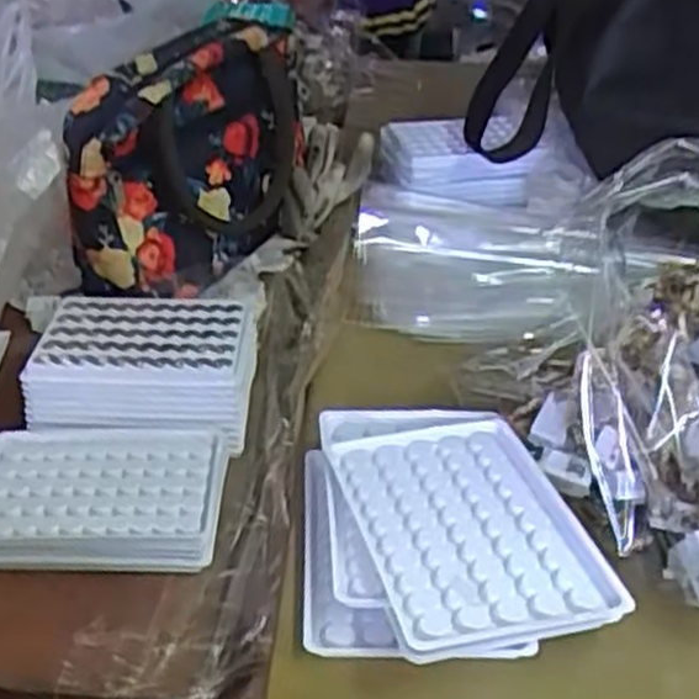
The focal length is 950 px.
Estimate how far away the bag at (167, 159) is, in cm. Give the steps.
Edges: (185, 32), (185, 297)
Physical span ≈ 19.3 cm
Apparent span = 297 - 32 = 265 px
Depth = focal length · physical span / apparent span = 950 · 19.3 / 265 = 69.2 cm
